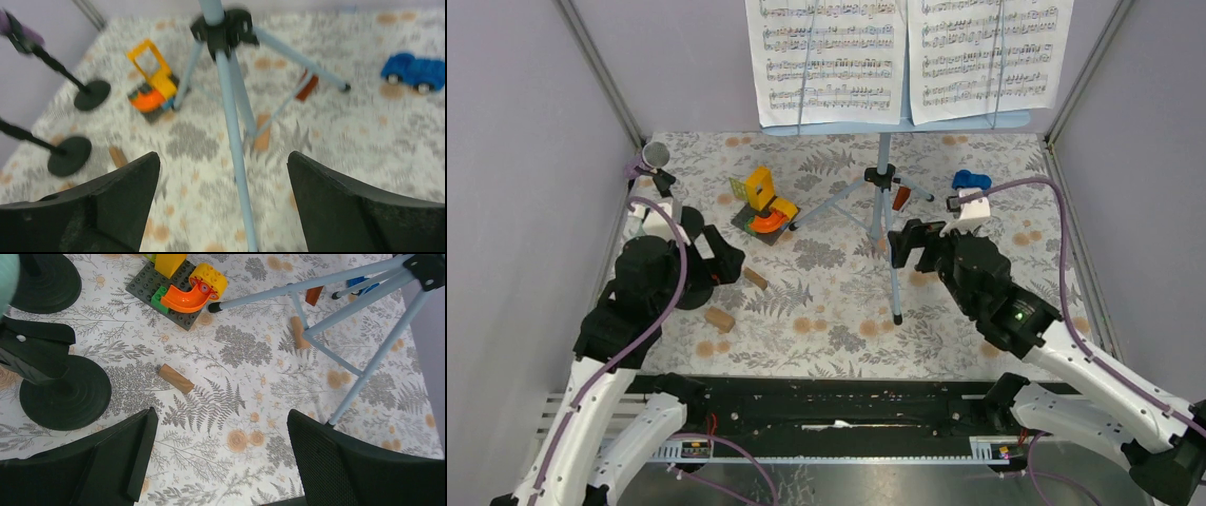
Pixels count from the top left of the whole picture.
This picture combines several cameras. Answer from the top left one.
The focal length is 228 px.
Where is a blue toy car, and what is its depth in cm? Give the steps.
Pixel: (414, 71)
Edge pixels: (411, 85), (417, 58)
Size in pixels = sqrt((417 - 411)^2 + (85 - 58)^2) = 28 px
Physical size ≈ 5.0 cm
Distance from the camera = focal length * physical size / size in pixels = 228 * 5.0 / 28 = 40.7 cm
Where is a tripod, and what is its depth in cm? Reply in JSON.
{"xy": [243, 99], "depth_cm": 31.5}
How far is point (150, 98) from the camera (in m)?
0.503
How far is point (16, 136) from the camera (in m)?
0.428
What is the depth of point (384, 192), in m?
0.081
